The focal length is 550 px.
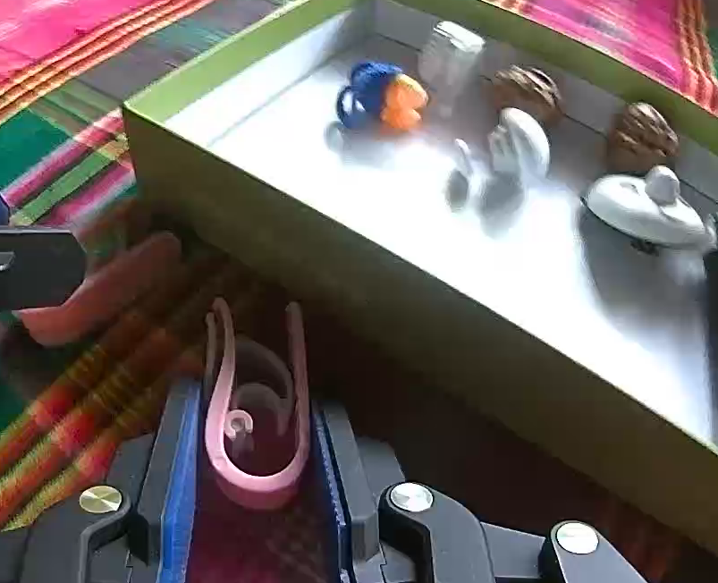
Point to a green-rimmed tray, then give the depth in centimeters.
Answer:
(341,256), 12.2 centimeters

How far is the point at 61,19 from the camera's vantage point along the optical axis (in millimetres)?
230

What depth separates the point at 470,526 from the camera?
0.08 metres

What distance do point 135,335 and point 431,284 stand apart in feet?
0.26

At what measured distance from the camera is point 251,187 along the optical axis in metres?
0.12

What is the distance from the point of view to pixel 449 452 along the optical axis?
128 millimetres

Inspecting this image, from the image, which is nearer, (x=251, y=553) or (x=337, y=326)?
(x=251, y=553)

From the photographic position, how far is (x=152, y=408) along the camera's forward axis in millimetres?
124

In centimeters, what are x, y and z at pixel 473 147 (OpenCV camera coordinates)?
(4.3, -5.1, 19.3)

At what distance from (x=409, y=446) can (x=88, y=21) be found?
0.819ft

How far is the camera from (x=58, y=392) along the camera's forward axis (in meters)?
0.12

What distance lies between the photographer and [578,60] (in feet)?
0.63

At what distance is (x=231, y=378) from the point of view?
11.2 cm

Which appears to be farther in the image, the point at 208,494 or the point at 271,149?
the point at 271,149

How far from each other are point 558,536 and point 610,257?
0.393 ft

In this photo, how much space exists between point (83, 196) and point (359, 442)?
0.408 feet

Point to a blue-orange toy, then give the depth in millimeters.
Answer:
(381,95), 183 millimeters

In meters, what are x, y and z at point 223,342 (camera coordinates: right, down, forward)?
(-0.030, 0.011, 0.120)

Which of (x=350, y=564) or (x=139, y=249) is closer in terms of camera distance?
(x=350, y=564)
